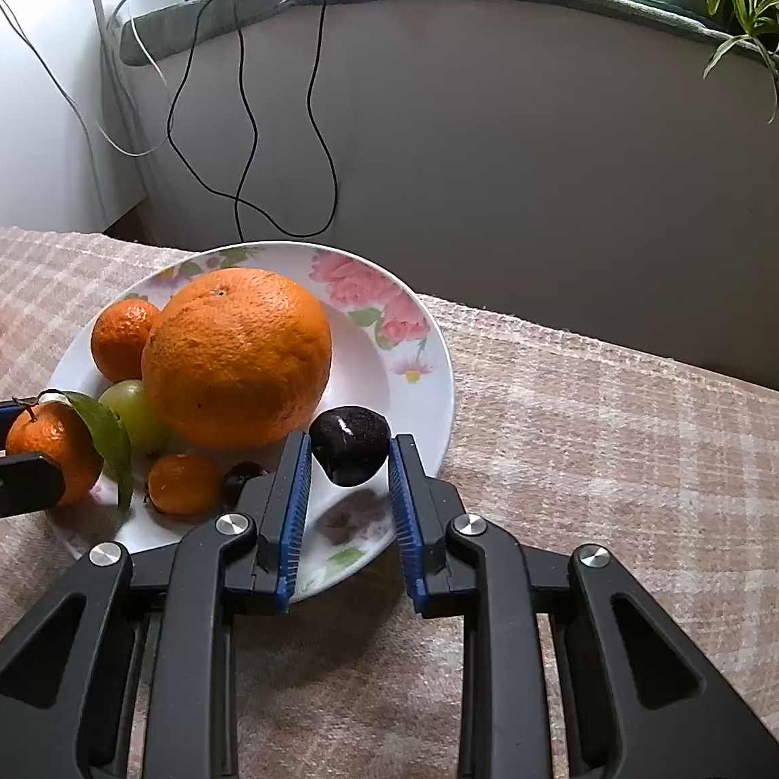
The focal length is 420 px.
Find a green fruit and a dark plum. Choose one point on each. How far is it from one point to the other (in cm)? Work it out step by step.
Green fruit: at (126, 396), depth ~ 14.8 cm
Dark plum: at (350, 439), depth ~ 11.8 cm
Gap across the image ~ 8.9 cm
Depth gap = 14.8 - 11.8 = 3.0 cm
Total distance = sqrt(gap across the image**2 + depth gap**2) = sqrt(8.9**2 + 3.0**2) = 9.4 cm
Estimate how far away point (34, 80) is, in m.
0.373
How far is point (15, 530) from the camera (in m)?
0.140
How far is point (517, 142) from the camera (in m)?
0.389
